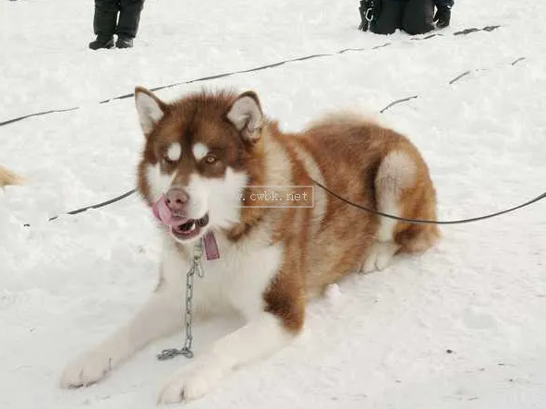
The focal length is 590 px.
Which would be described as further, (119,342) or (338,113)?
(338,113)

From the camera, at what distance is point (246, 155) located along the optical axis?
7.79 feet

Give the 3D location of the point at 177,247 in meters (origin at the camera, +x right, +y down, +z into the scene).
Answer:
(-0.40, 0.18, 2.49)

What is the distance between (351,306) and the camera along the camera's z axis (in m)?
2.69

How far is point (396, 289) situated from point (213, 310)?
2.85ft

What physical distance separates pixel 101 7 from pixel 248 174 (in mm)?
6519

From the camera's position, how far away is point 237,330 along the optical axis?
7.61 ft

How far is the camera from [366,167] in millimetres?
3107

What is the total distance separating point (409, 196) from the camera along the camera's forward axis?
312 cm

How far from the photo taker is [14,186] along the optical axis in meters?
4.23

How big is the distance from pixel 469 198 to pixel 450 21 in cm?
664

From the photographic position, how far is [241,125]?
2379mm

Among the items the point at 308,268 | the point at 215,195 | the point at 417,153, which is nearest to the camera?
the point at 215,195

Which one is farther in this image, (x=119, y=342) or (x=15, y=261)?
(x=15, y=261)

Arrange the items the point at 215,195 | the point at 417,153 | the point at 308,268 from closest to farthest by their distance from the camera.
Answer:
1. the point at 215,195
2. the point at 308,268
3. the point at 417,153

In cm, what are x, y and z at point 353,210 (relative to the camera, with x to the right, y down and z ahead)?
(41, 3, 298)

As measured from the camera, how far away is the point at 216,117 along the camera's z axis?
236 cm

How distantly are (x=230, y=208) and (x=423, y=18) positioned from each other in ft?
23.6

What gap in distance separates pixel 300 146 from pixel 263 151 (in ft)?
1.35

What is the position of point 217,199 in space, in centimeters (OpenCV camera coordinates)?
(-22, -2, 229)

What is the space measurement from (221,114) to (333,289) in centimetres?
103

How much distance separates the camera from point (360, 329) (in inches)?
96.7
